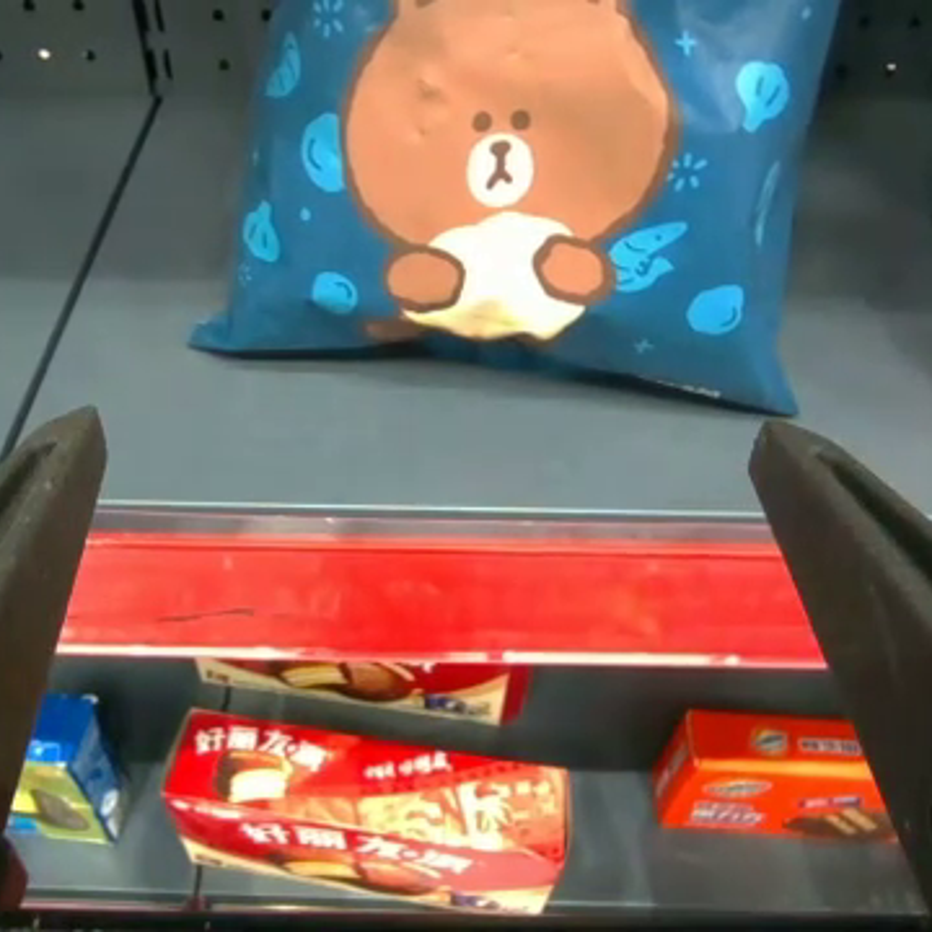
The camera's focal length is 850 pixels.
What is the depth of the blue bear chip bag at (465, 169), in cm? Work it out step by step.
Actual size ≈ 16.0 cm
Endpoints: (255, 147), (793, 205)
Apparent size = √((793 − 255)² + (205 − 147)²) = 541 px
Depth = focal length × actual size ÷ apparent size = 850 × 16.0 ÷ 541 = 25.1 cm
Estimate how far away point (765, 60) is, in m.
0.22
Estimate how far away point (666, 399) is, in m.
0.31
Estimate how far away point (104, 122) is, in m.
0.44
